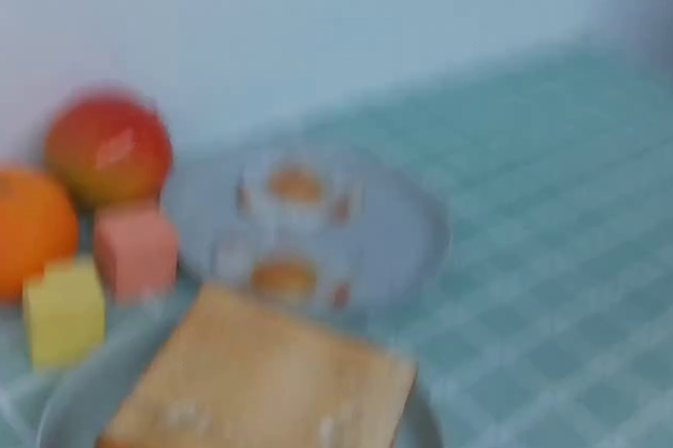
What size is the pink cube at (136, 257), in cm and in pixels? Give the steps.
True span: about 5.2 cm
Opposite edges: (132, 206), (140, 297)
Span in the image = sqrt((140 - 132)^2 + (297 - 206)^2) = 91 px
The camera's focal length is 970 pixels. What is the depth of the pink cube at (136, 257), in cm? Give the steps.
Distance from the camera = focal length * true span / span in the image = 970 * 5.2 / 91 = 55.4 cm
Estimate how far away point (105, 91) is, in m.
0.605
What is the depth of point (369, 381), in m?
0.464
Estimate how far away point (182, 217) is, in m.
0.629
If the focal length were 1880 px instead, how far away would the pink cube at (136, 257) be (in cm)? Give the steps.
Distance from the camera = focal length * true span / span in the image = 1880 * 5.2 / 91 = 107.4 cm
